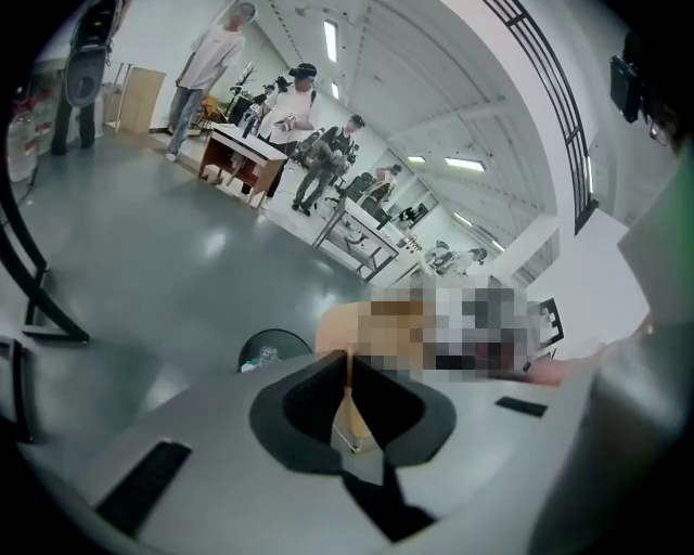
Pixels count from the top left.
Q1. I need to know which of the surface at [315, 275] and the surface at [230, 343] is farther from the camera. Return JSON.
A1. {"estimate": "surface at [315, 275]"}

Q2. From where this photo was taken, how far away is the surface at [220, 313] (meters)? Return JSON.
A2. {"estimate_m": 0.60}

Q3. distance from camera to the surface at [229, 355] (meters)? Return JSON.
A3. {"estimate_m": 0.53}

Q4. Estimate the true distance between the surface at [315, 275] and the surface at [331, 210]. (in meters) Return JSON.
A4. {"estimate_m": 2.90}

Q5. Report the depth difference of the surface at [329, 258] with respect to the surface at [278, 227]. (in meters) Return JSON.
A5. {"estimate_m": 0.21}

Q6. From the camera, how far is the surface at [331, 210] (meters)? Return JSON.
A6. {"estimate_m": 3.65}

